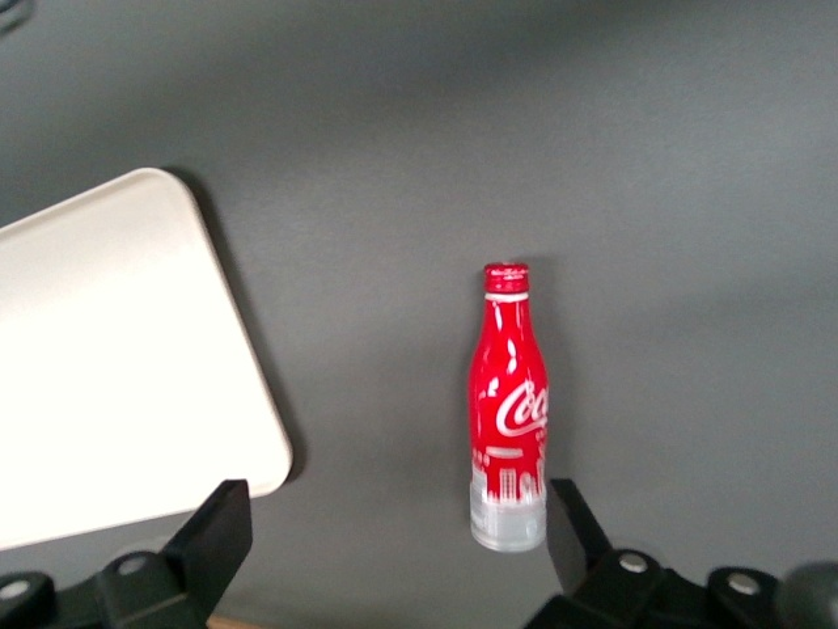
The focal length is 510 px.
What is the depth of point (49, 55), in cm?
36.8
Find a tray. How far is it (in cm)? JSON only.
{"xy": [119, 355], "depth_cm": 40.4}
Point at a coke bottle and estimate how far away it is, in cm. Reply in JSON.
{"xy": [510, 413], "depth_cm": 29.8}
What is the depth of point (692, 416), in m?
0.330
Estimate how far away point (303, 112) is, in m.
0.341
